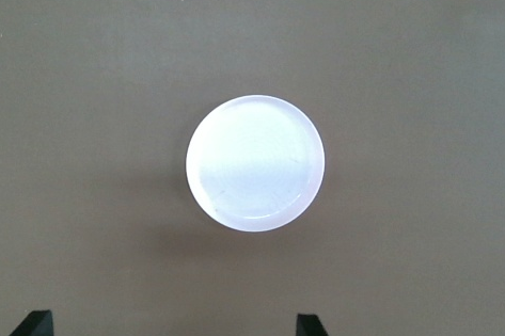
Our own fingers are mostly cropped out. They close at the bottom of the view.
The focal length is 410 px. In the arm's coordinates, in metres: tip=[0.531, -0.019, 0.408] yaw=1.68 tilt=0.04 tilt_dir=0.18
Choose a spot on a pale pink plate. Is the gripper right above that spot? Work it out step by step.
Pale pink plate: pixel (255, 164)
Going straight down, the gripper lands at: (194, 172)
Gap right in the picture ~ 0.084 m
Gap up in the picture ~ 0.009 m
Picture right, in the arm's axes = (cos(yaw), sin(yaw)) = (cos(1.68), sin(1.68)) = (-0.109, 0.994)
Picture up, in the arm's axes = (-sin(yaw), cos(yaw)) = (-0.994, -0.109)
Move = gap right * picture right + gap up * picture up = 0.084 * (-0.109, 0.994) + 0.009 * (-0.994, -0.109) = (-0.018, 0.083) m
Goal = tip + move = (0.531, -0.019) + (-0.018, 0.083) = (0.513, 0.064) m
Distance to move = sqrt((-0.018)**2 + 0.083**2) = 0.085 m
Lined up (within 0.02 m)? 0.085 >= 0.02, so no
